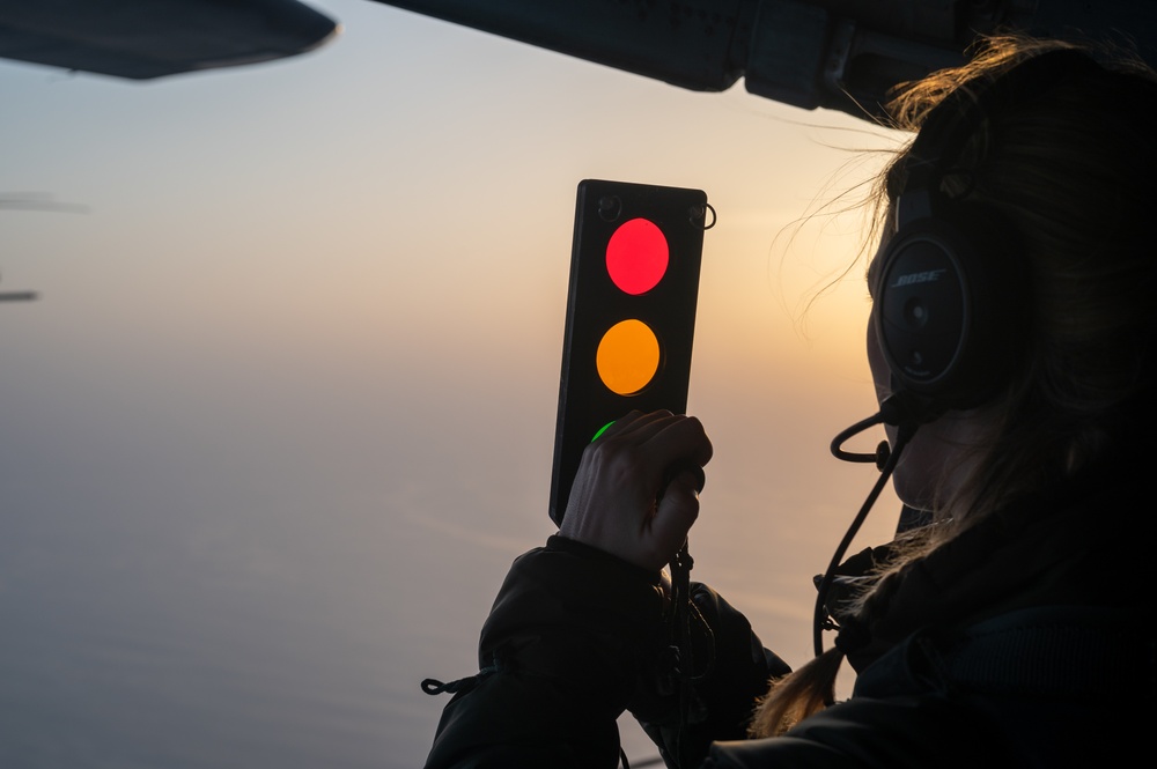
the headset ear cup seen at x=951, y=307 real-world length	9.8 cm.
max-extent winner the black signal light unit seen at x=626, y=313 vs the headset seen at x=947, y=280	The headset.
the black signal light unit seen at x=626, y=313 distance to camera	70.7 cm.
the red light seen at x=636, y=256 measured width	4.5 cm.
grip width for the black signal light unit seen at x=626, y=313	7.5 cm.
